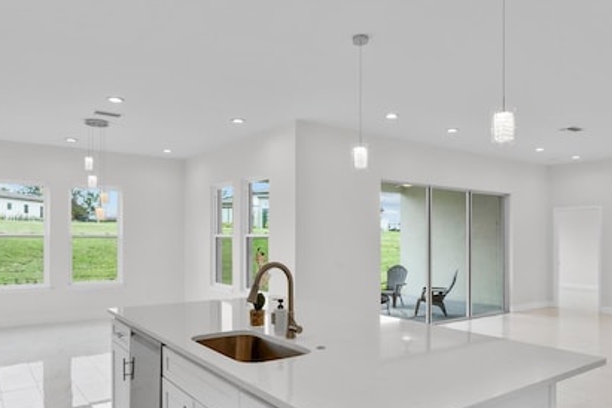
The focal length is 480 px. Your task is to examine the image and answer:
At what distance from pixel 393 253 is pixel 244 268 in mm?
2113

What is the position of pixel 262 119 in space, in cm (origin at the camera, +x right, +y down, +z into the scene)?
(-49, -95, 559)

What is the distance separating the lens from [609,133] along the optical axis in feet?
20.3

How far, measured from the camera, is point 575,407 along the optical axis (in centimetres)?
362

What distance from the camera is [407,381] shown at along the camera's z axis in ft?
5.34

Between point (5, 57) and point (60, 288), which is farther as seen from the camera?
point (60, 288)

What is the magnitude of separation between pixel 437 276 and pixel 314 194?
2763 millimetres

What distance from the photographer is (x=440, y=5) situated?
2.84 metres

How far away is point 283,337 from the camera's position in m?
2.30

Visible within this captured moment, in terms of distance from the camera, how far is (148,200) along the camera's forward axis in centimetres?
807

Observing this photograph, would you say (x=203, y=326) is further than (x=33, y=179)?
No

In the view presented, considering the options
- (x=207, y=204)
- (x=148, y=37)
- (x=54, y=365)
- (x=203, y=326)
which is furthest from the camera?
(x=207, y=204)

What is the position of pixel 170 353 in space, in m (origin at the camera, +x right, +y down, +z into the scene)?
(-0.65, 0.72, 2.31)

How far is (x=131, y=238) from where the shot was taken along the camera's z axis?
310 inches

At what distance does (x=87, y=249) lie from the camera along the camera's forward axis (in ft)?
24.9

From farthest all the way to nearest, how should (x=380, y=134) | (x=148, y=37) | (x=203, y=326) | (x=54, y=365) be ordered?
1. (x=380, y=134)
2. (x=54, y=365)
3. (x=148, y=37)
4. (x=203, y=326)

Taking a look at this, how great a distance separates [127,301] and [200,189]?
2159 millimetres

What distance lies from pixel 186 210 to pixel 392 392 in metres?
7.18

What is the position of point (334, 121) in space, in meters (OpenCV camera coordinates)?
(0.33, -0.95, 5.64)

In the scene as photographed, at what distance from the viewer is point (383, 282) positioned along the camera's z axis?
6.55m

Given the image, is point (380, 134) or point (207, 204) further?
point (207, 204)

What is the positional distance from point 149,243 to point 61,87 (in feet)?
13.1

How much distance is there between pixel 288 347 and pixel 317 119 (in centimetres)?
376
